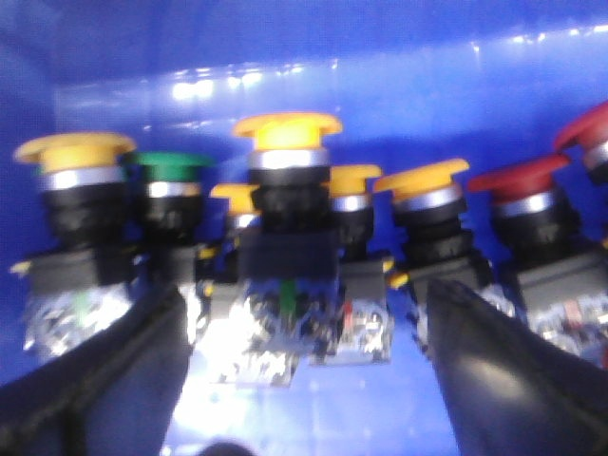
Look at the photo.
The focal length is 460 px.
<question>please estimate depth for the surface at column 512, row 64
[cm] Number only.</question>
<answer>20.7</answer>
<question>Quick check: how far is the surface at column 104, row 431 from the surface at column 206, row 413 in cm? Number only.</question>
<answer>15.1</answer>
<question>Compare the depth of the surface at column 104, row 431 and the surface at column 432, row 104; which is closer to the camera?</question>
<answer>surface at column 104, row 431</answer>
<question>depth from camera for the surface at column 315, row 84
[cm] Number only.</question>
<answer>21.7</answer>
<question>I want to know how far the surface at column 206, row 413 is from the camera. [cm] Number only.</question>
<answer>21.5</answer>
